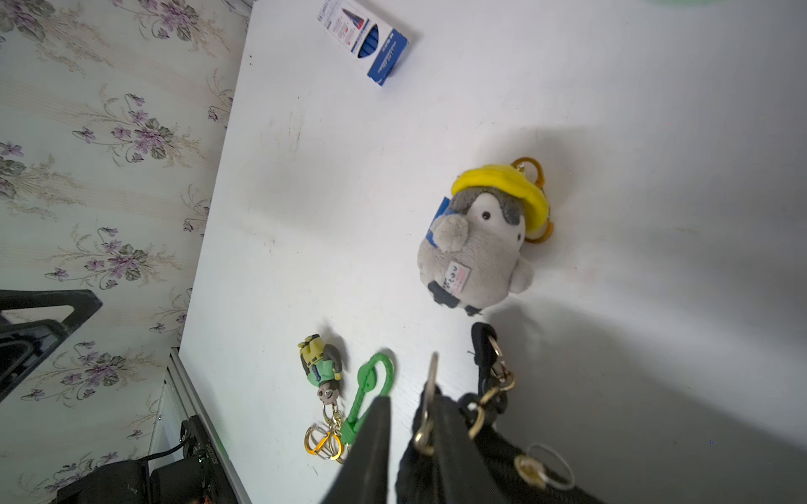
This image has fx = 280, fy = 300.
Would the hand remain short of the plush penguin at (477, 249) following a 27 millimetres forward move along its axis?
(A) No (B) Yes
B
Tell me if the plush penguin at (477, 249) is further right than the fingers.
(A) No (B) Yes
B
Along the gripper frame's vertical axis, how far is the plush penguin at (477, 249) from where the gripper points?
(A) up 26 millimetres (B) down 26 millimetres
A
